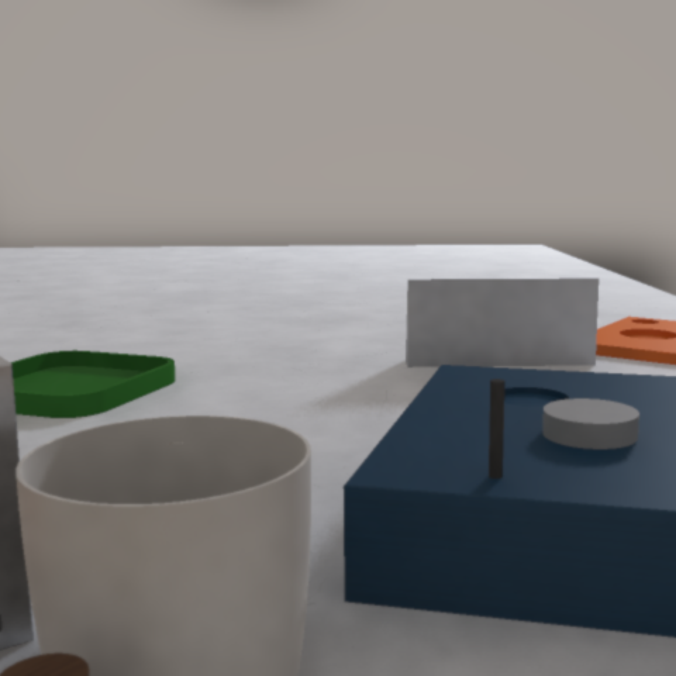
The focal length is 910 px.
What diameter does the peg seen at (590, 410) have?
0.037 m.

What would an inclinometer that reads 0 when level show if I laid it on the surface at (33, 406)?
90°.

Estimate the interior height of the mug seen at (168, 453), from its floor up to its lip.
0.060 m.

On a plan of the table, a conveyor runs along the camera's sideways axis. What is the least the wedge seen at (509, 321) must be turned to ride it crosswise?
89°.

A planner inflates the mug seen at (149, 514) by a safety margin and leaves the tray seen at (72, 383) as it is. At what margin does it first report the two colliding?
0.231 m.

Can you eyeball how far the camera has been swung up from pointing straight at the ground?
79°.

